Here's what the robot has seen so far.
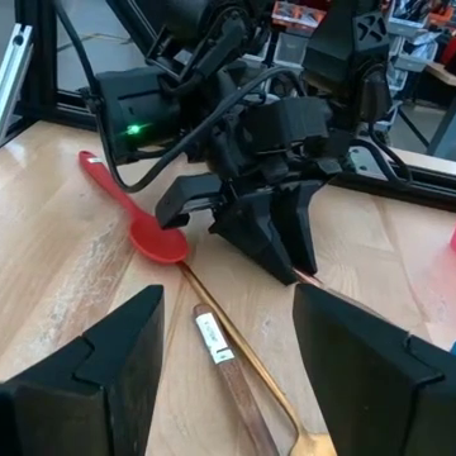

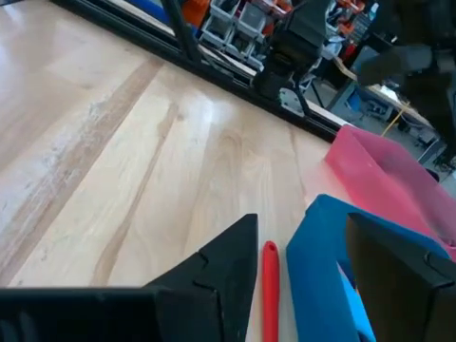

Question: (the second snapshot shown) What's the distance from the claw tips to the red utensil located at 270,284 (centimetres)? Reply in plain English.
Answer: The red utensil located at 270,284 is 17.1 cm away.

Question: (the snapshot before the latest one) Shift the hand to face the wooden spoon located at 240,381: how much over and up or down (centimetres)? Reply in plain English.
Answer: Correction is 2.0 cm right and 11.6 cm down.

